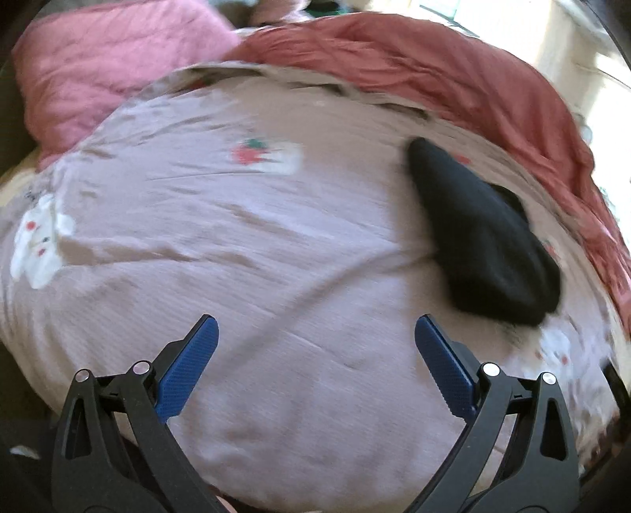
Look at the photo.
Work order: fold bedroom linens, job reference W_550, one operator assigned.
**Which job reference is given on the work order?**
The job reference is W_550.

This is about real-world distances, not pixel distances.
**Say how far the spot at pixel (142,193) is from the spot at pixel (153,220). No need to be exact. Spell it out.**
five centimetres

**What depth does the camera see the mauve bedsheet at (276,237) at? No need to be exact. Spell it out.**
nineteen centimetres

**How far is it from the rumpled rust-red blanket at (453,78) over to the mauve bedsheet at (276,237)? No need to be exact. Spell it out.**
sixty-six centimetres

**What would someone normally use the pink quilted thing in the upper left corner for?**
It looks like a pillow or cushion, normally used for resting your head or leaning on.

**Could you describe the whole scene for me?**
A gripper with two blue-padded fingers hovers over a pale mauve sheet decorated with white cartoon faces and a strawberry. A dark, folded piece of cloth lies on the right side of the sheet. Behind it are a rumpled reddish cover and a pink quilted pillow, with bright light coming in at the upper right.

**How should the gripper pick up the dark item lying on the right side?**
Pinch a raised fold and lift gently.

**I'm trying to tell which is farther from the camera, the small black garment at (485,237) or the rumpled rust-red blanket at (453,78).**
the rumpled rust-red blanket

